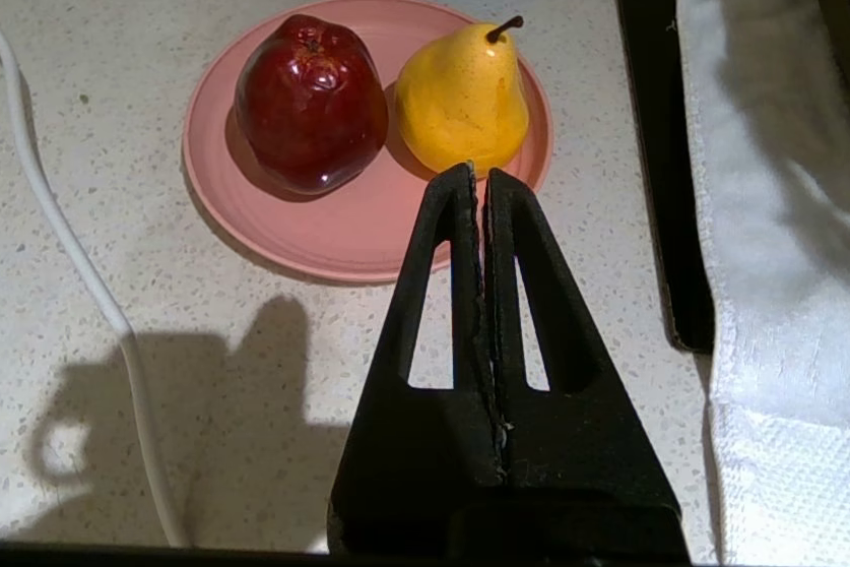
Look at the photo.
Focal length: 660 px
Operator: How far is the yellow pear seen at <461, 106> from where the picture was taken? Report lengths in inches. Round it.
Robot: 12 in
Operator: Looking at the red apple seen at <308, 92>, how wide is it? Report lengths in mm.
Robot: 74 mm
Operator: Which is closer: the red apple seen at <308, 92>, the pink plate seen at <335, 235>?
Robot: the red apple
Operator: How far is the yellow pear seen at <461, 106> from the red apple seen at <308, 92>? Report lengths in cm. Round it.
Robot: 7 cm
